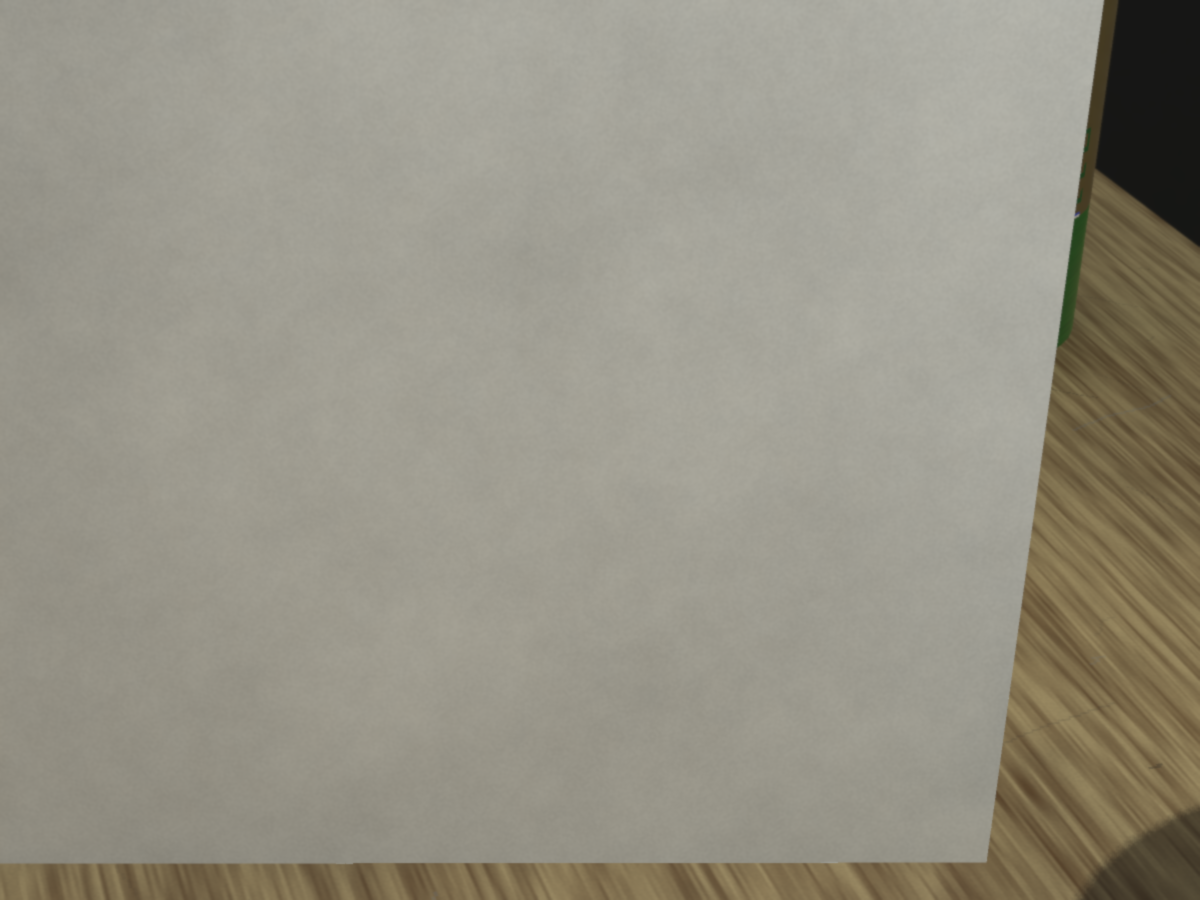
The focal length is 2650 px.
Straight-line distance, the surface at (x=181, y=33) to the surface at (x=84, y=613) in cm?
Roughly 11.4 cm in a straight line.
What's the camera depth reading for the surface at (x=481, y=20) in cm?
Around 44.8 cm.
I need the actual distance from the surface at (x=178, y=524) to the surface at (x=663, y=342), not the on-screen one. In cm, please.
Approximately 9.5 cm.
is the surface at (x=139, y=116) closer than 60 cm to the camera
yes
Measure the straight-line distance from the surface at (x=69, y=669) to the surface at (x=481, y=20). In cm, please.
Around 14.8 cm, point to point.
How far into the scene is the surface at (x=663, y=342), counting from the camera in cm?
47.8 cm, roughly.
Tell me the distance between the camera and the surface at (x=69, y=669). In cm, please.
About 49.9 cm from the camera.
